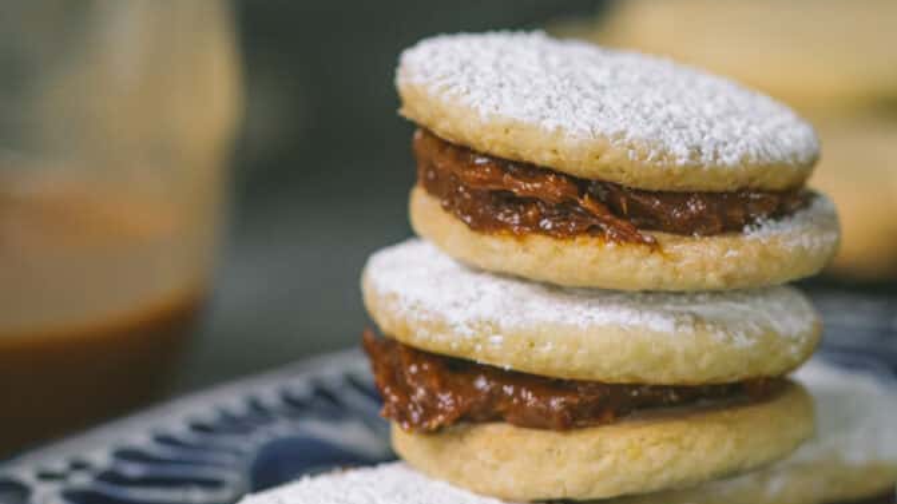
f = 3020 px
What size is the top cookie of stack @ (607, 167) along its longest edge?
0.056 m

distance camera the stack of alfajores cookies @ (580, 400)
0.381 m

